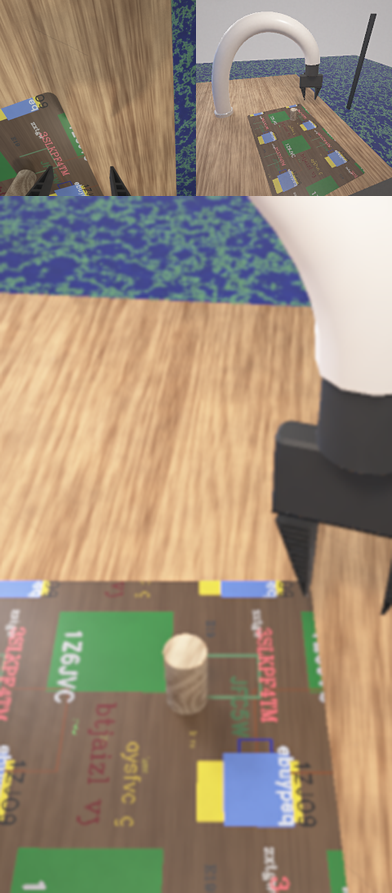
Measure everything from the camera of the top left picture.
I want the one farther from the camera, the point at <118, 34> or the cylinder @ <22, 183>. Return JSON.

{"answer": "cylinder @ <22, 183>"}

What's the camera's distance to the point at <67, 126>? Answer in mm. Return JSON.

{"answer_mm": 178}

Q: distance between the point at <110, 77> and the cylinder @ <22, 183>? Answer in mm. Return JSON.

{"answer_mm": 199}

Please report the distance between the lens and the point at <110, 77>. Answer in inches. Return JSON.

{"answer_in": 6.3}

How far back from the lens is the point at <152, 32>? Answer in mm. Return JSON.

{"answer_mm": 146}

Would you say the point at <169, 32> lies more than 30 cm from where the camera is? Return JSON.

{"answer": false}

